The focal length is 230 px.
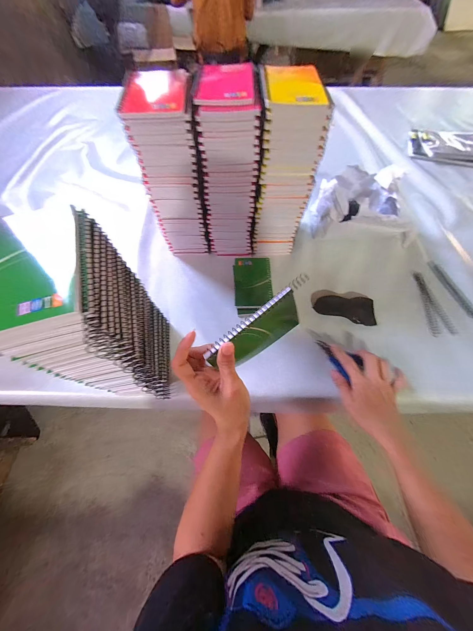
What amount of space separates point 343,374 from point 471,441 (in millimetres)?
1205

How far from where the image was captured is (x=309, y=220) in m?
0.58

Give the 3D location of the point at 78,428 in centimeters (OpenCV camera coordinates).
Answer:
(-71.3, 51.1, 102.8)

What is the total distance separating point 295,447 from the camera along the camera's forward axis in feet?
1.54

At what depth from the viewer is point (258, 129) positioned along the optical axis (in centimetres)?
32.1

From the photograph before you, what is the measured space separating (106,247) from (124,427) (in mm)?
1033

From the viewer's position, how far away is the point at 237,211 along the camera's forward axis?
43.4 cm

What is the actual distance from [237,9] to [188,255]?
1.73 m

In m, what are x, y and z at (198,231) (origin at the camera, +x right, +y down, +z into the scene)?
(-0.081, -0.178, 0.484)

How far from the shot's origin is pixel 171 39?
147.6 centimetres

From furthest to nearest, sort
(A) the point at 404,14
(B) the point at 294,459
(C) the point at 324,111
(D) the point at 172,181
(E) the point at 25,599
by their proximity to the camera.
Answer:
(A) the point at 404,14
(E) the point at 25,599
(B) the point at 294,459
(D) the point at 172,181
(C) the point at 324,111

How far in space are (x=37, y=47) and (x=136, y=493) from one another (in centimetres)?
237.7

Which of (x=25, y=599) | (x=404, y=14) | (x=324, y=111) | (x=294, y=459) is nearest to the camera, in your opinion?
(x=324, y=111)

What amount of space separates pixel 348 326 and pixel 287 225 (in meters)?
0.24

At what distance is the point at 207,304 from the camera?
477 millimetres

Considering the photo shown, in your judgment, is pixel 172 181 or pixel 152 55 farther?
pixel 152 55

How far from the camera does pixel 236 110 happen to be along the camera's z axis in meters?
0.30

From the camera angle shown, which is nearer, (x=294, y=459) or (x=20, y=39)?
(x=294, y=459)

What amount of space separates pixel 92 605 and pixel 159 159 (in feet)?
4.70

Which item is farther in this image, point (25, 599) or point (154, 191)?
point (25, 599)

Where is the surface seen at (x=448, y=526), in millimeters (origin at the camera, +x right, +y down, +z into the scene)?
(259, 259, 278)

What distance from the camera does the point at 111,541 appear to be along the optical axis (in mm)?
898

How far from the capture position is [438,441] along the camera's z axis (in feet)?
3.44
